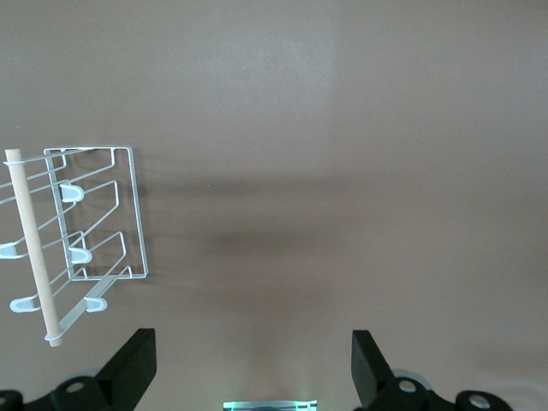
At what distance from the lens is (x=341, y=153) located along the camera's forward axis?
53.6 centimetres

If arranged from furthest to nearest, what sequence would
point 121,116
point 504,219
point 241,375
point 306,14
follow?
point 241,375
point 504,219
point 121,116
point 306,14

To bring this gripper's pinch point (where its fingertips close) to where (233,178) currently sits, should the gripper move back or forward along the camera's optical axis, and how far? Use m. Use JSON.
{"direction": "forward", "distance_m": 0.377}

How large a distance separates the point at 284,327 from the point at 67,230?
1.381 ft

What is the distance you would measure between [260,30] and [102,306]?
0.439 metres

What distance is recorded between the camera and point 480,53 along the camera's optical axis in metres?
0.499

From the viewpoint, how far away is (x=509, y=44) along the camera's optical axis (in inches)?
19.59

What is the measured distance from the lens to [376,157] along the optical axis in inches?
21.26

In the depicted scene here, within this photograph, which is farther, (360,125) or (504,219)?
(504,219)

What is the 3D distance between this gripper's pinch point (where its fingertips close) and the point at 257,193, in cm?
39.6

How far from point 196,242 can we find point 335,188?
0.253 meters

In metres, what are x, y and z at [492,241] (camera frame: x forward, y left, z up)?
(0.594, -0.390, -0.059)

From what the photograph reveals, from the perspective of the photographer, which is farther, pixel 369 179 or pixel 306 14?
pixel 369 179

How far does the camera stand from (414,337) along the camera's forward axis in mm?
650

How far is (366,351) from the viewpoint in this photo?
127 millimetres

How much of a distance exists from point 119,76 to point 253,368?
0.571 m

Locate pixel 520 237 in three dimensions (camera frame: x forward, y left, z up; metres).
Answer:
(0.594, -0.440, -0.051)

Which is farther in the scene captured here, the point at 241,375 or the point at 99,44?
the point at 241,375

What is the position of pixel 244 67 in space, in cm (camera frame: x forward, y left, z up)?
(49.2, 4.8, 21.1)

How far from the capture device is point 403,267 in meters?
0.602

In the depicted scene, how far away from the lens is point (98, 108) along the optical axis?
501 millimetres

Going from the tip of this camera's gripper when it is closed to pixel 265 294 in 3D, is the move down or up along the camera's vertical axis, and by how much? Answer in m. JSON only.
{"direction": "down", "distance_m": 0.095}

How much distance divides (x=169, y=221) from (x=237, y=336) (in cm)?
25.7

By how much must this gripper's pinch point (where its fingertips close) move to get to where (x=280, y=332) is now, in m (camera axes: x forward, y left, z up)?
(0.469, -0.017, -0.174)

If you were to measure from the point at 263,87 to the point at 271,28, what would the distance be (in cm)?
8.2

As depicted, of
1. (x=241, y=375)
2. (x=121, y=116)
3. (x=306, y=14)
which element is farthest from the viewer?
(x=241, y=375)

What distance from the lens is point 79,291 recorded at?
1.936ft
